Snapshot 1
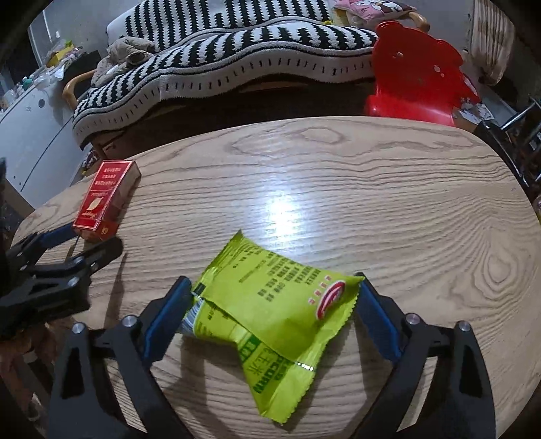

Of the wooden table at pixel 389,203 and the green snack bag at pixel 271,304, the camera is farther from the wooden table.
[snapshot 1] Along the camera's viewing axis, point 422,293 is 105 mm out.
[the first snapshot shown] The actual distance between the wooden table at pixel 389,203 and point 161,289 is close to 182 mm.
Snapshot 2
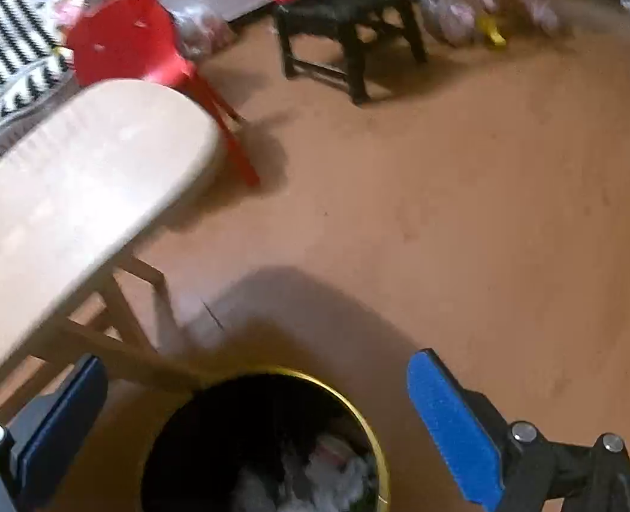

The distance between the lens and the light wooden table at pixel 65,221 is 258 mm.
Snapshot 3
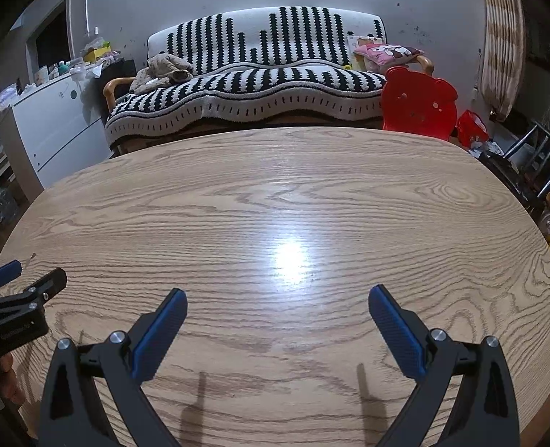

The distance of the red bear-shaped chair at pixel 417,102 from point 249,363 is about 986 mm.
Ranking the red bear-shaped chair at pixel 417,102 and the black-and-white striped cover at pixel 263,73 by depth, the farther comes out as the black-and-white striped cover.
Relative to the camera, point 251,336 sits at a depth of 141 mm.
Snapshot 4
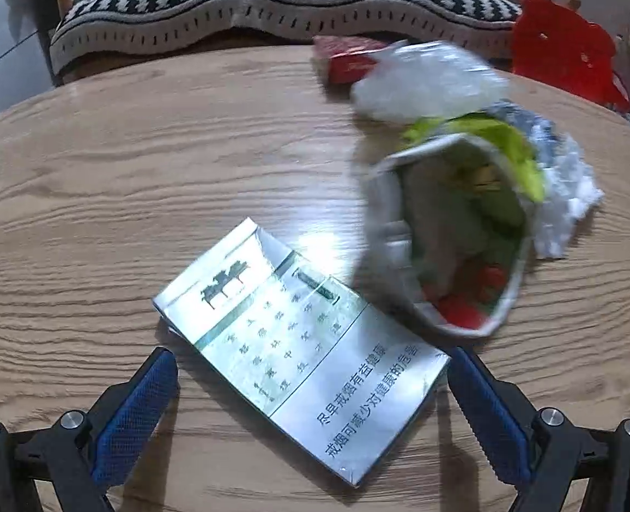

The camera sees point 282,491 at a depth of 95 mm.
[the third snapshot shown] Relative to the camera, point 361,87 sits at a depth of 746 mm.
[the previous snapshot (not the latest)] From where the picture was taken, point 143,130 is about 858 mm away.
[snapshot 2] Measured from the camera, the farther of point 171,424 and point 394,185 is point 394,185.
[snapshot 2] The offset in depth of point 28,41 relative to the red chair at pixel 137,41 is 166 mm.
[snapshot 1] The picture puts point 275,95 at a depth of 644 mm.
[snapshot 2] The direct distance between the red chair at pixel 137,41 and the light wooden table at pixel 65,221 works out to 893 mm.
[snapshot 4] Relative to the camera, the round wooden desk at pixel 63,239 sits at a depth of 153 mm.
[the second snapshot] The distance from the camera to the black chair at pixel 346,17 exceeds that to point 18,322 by 682 mm.
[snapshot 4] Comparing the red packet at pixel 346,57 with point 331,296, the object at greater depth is the red packet at pixel 346,57.
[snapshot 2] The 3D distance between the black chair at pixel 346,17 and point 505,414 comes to 1009 mm.
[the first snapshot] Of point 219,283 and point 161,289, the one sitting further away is point 161,289.
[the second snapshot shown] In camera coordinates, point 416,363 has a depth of 113 mm.
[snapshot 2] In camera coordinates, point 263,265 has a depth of 777 mm.
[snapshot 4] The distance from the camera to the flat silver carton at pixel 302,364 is 109 mm.
